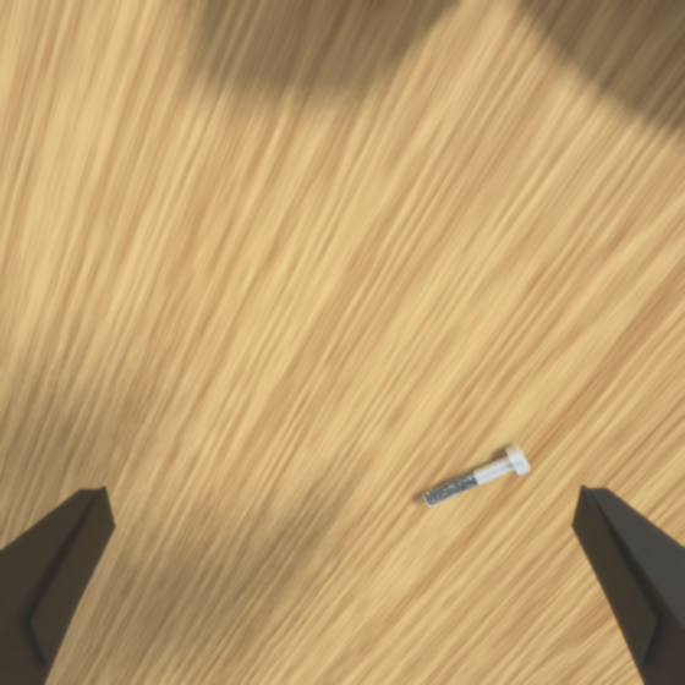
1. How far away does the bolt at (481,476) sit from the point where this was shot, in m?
Around 0.183 m
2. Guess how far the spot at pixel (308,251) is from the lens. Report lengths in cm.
Around 16.1 cm
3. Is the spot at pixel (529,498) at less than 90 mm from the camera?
Nope
